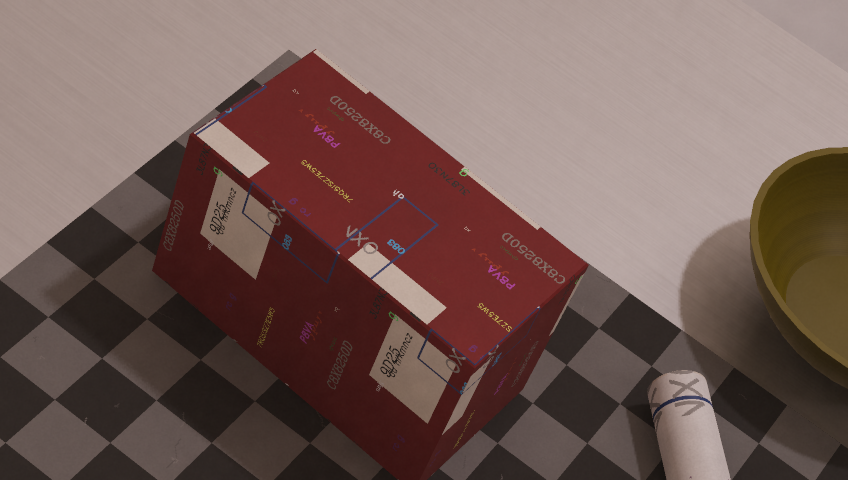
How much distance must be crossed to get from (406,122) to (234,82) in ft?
0.375

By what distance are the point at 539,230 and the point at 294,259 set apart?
0.262 feet

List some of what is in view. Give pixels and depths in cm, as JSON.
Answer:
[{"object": "box", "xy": [363, 265], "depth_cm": 62.8}]

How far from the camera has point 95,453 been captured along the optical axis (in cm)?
64.5

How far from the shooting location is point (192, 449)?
0.655 metres

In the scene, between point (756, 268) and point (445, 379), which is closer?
point (445, 379)

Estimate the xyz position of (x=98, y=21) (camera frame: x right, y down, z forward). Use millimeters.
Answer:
(-122, -82, 765)

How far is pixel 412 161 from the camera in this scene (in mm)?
662

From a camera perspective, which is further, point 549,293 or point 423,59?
point 423,59

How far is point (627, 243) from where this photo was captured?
2.515 feet

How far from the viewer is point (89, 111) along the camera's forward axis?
0.735 meters

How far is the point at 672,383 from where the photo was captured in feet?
2.306

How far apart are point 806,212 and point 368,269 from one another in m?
0.224

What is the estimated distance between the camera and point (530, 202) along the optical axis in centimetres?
76.6

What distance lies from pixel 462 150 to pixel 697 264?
9.9 centimetres

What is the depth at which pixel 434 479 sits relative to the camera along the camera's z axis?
0.674 metres

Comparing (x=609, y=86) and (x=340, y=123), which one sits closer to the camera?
(x=340, y=123)

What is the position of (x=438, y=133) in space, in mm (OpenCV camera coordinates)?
(6, -40, 776)
